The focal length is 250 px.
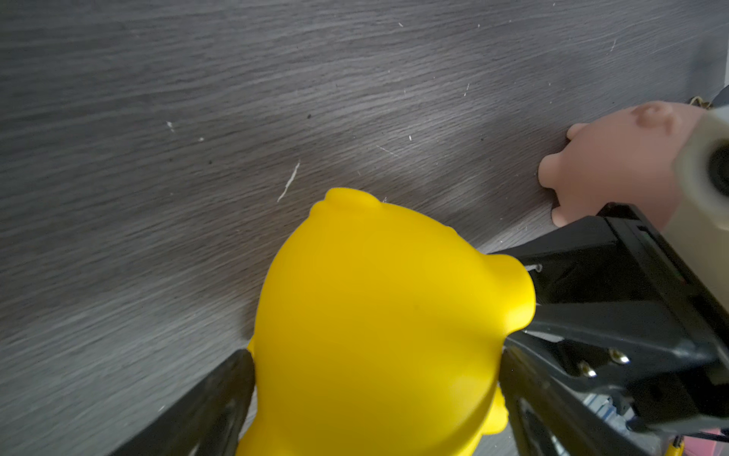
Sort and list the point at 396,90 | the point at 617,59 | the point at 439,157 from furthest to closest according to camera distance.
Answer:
the point at 617,59
the point at 439,157
the point at 396,90

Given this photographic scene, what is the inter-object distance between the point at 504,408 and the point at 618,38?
0.343 meters

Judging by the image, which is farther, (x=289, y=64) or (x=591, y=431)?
(x=289, y=64)

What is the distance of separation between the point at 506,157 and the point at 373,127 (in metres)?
0.121

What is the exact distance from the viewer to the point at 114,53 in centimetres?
10.4

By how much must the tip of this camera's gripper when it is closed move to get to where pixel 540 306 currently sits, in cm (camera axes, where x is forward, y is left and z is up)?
(2.2, -7.7, 1.3)

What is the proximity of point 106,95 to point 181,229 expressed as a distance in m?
0.058

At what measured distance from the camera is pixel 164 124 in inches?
4.49

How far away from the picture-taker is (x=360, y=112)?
15.2cm

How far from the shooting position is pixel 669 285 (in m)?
0.109

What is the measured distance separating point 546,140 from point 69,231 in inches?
12.38

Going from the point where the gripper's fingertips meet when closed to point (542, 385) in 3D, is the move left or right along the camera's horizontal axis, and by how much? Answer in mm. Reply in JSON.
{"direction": "right", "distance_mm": 49}

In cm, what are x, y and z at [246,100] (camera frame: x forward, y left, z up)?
(12.6, 6.2, 5.5)

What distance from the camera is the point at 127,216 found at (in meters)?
0.113

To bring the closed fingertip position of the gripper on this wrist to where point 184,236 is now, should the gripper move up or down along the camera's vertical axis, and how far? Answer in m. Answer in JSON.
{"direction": "up", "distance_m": 0.043}

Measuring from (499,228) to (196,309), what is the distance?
22.0 cm

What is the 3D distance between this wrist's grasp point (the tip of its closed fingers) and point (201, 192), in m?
0.108

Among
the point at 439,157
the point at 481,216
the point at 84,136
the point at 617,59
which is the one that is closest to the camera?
the point at 84,136

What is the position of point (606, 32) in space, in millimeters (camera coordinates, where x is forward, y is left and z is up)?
(242, -224, 167)

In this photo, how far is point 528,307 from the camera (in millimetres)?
91

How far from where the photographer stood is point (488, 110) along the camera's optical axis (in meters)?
0.193

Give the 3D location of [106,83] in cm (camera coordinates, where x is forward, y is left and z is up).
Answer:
(10.4, 10.9, 5.2)

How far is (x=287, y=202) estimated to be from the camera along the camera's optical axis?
141 mm

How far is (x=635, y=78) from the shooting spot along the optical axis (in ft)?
0.906

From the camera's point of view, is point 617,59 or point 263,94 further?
point 617,59

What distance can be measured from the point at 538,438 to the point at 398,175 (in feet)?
0.433

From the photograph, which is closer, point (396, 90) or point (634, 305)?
point (634, 305)
